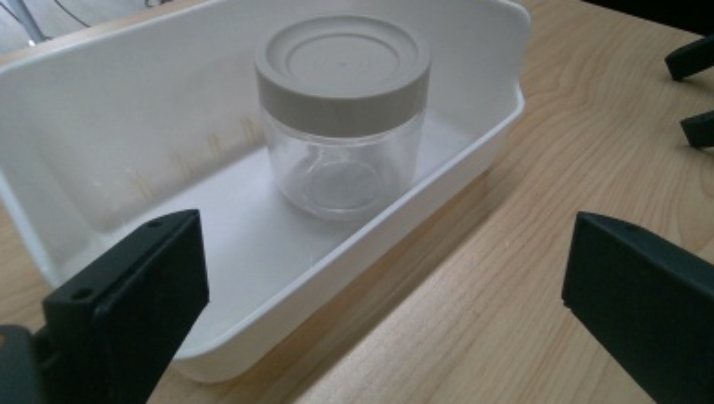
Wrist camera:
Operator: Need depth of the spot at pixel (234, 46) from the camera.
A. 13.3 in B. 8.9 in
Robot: B
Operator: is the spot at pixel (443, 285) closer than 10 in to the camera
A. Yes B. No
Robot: A
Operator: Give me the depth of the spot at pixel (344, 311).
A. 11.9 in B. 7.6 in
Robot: B
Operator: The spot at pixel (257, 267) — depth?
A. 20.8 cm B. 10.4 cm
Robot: A
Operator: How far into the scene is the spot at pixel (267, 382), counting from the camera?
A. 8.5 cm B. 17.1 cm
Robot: B
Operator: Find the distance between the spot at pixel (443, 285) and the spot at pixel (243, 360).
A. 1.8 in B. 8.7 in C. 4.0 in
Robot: C
